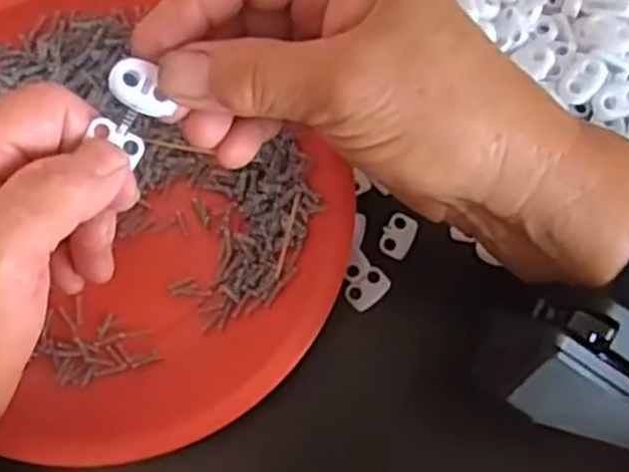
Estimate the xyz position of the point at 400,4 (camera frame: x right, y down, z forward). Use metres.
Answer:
(0.025, -0.066, 0.228)

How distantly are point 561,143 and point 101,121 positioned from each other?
0.140 m

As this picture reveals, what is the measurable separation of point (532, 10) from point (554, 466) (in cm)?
20.2

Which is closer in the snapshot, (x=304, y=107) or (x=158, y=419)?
(x=304, y=107)

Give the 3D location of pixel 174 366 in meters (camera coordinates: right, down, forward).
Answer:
(-0.055, 0.051, 0.310)

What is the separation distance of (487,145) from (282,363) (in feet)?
0.379

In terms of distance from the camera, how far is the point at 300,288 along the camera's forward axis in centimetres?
30.4

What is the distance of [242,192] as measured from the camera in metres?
0.328

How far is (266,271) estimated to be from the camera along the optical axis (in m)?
0.317

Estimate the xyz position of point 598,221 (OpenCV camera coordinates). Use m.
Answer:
(0.083, -0.004, 0.233)

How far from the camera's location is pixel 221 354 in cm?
30.7

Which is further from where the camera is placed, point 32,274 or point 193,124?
point 193,124

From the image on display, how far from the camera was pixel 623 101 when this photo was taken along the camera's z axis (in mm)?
336

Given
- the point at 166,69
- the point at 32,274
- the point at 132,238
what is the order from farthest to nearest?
the point at 132,238 > the point at 166,69 > the point at 32,274

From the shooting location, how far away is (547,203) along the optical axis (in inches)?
9.20

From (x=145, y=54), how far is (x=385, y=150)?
0.266ft

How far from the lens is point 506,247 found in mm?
257

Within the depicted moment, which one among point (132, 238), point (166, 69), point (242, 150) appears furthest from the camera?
point (132, 238)

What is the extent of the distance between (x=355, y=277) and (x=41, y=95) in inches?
5.70

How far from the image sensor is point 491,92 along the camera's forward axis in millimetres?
226

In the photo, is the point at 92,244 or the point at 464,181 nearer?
the point at 464,181

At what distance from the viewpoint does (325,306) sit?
0.297m

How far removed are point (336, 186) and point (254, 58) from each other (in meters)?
0.088
